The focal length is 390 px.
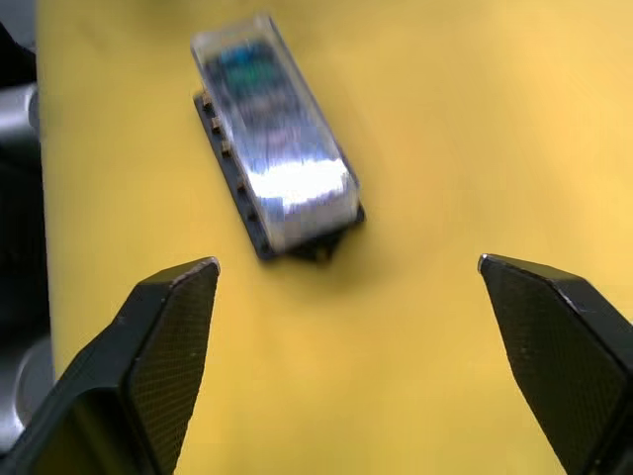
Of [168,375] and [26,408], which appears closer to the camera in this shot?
[168,375]

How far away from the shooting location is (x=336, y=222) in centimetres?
15.5

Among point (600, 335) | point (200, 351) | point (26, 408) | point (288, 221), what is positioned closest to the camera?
point (600, 335)

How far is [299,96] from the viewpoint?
160 millimetres

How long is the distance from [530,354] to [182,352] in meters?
0.07

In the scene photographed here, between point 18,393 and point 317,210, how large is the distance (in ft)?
0.83

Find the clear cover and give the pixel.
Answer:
[282,149]

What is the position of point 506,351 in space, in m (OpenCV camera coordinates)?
(0.047, 0.029, 0.094)

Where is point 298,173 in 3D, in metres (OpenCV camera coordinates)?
(-0.007, -0.023, 0.147)

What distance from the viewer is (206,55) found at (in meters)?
0.17

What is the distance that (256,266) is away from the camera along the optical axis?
0.16 metres

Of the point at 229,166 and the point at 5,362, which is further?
the point at 5,362

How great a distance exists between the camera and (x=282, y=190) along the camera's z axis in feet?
0.48

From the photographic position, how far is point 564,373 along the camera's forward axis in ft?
0.23

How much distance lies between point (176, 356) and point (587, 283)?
0.08 m

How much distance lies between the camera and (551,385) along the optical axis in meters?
0.07

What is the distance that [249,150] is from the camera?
0.498 ft

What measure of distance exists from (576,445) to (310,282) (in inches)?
4.12
